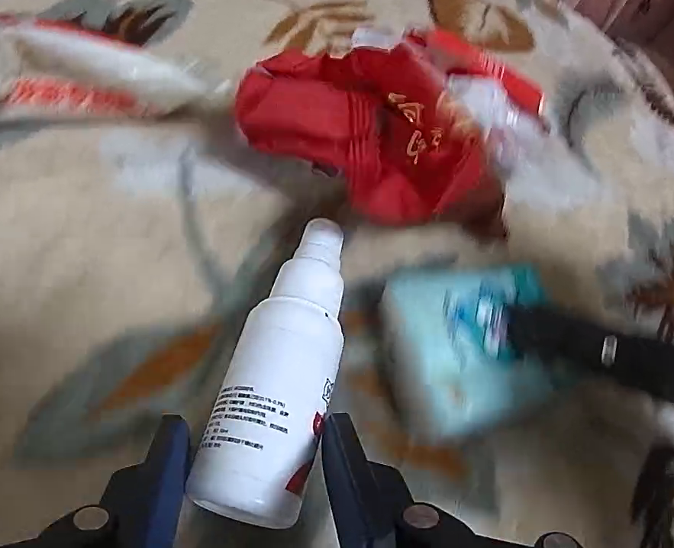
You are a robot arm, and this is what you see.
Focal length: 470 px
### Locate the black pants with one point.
The camera can't see the black pants from here.

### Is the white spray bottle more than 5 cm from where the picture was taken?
Yep

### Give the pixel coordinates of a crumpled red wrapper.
(367, 133)

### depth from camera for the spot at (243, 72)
About 21.1 cm.

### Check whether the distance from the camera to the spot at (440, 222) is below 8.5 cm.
Nope

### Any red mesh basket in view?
Nope

